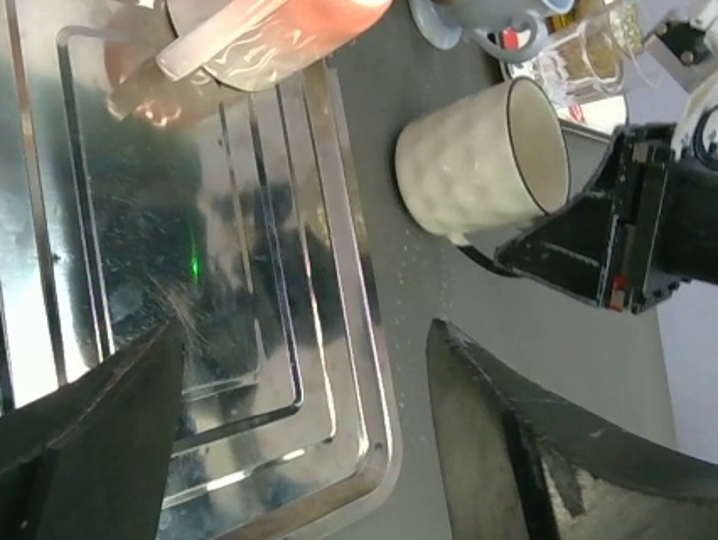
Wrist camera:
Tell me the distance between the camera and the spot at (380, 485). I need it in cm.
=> 38.1
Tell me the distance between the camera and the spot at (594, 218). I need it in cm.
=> 38.0
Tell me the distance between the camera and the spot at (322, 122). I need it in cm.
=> 40.0
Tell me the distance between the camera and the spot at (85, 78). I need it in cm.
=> 28.9
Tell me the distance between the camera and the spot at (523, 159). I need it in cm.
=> 43.9
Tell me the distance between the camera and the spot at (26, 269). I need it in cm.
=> 25.7
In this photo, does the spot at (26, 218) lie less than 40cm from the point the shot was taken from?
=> yes
